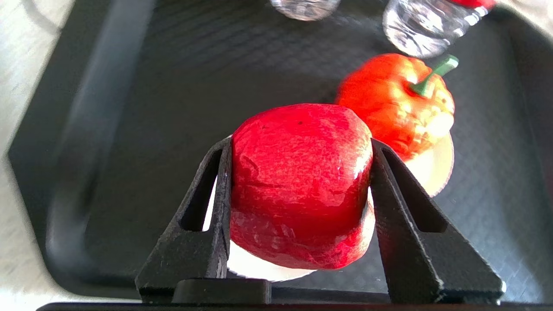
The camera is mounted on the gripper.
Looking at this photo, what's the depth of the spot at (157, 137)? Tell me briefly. Around 20.4 cm.
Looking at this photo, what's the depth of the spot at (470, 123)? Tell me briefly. Around 26.1 cm.
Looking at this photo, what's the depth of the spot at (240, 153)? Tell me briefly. Around 10.3 cm.
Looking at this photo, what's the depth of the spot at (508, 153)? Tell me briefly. Around 25.7 cm.
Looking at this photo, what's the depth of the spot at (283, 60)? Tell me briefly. Around 24.5 cm.
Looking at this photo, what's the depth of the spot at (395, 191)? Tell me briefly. Around 8.6 cm.
